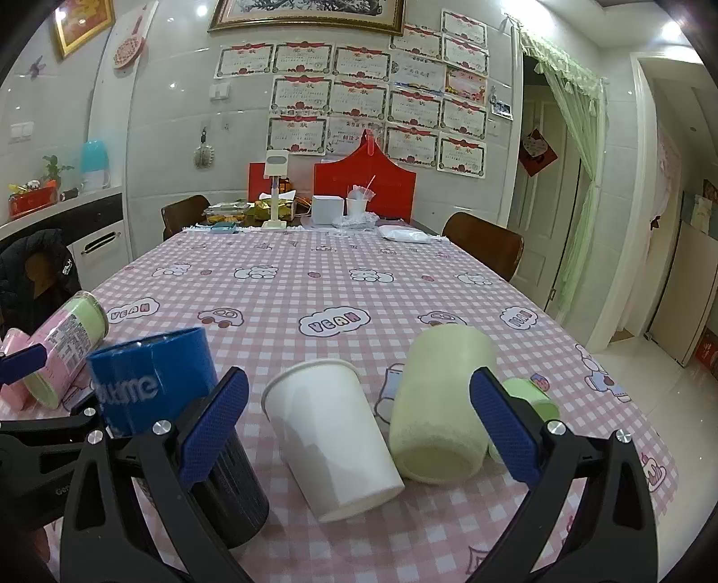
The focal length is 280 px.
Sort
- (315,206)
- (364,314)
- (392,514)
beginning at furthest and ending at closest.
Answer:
(315,206)
(364,314)
(392,514)

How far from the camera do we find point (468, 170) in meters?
1.250

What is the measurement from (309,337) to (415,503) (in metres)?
0.211

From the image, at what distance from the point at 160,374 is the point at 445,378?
0.512ft

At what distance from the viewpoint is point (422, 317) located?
14.80 inches

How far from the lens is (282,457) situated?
6.66 inches

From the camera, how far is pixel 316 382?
0.156 metres

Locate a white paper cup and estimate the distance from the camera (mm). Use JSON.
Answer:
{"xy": [332, 440], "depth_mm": 131}

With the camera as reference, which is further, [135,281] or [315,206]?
[315,206]

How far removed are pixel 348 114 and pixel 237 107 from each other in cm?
52.0

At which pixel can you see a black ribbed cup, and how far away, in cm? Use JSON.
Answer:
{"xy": [234, 484], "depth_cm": 9.4}

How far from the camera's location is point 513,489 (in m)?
0.144

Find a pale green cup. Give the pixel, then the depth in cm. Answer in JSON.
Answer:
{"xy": [442, 403], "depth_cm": 14.8}

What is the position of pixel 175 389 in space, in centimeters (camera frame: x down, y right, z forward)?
(3.7, -7.0, 8.5)

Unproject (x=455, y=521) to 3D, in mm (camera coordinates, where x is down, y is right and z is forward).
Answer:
(150, 64, 128)

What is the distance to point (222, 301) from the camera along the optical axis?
362mm

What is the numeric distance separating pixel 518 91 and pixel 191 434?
5.949 feet

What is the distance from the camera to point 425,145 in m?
1.180

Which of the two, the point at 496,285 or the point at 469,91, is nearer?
the point at 496,285

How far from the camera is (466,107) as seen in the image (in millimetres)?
1100
